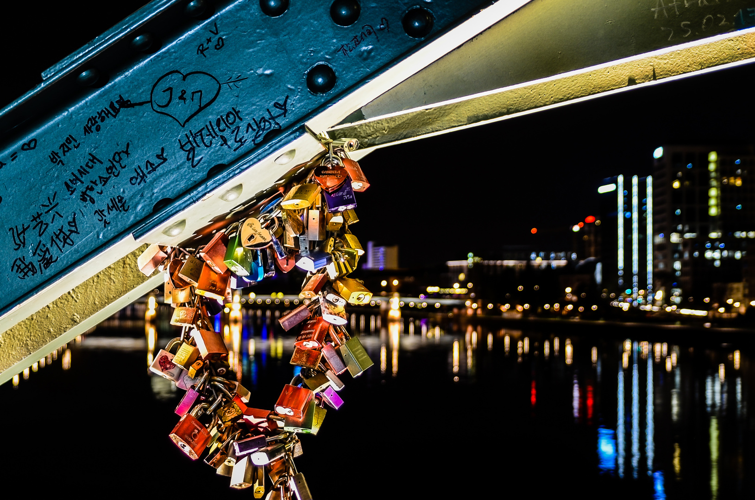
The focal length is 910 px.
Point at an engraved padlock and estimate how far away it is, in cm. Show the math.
Location: (191, 433)
Edges: (189, 457), (197, 405)
Span in the image = sqrt((197 - 189)^2 + (457 - 405)^2) = 53 px
Physical span ≈ 5.3 cm
Depth = focal length * physical span / span in the image = 910 * 5.3 / 53 = 91.0 cm
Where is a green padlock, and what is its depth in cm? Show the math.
Location: (238, 256)
Edges: (233, 236), (244, 275)
Span in the image = sqrt((244 - 233)^2 + (275 - 236)^2) = 41 px
Physical span ≈ 3.9 cm
Depth = focal length * physical span / span in the image = 910 * 3.9 / 41 = 86.6 cm
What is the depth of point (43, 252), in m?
0.80
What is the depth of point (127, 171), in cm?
79.2
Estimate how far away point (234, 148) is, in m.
0.78
